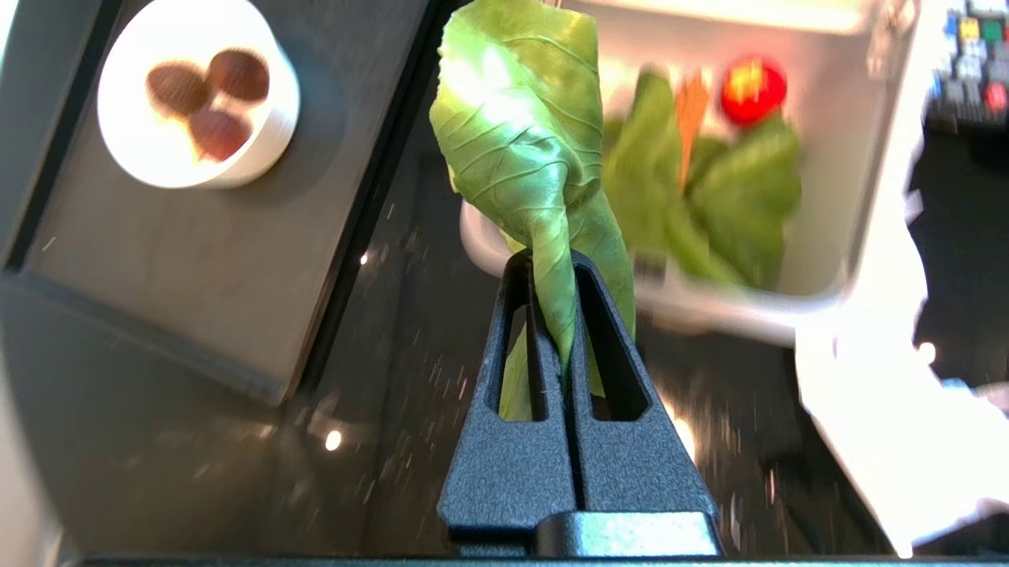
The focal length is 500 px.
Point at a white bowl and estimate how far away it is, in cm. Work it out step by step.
Pixel: (180, 30)
Edge pixels: (97, 94), (299, 94)
Apparent size = 299 - 97 = 202 px
Physical size ≈ 10.9 cm
Depth = focal length × physical size / apparent size = 500 × 10.9 / 202 = 27.0 cm
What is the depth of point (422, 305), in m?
0.296
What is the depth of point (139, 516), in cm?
30.6
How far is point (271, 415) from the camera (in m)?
0.303
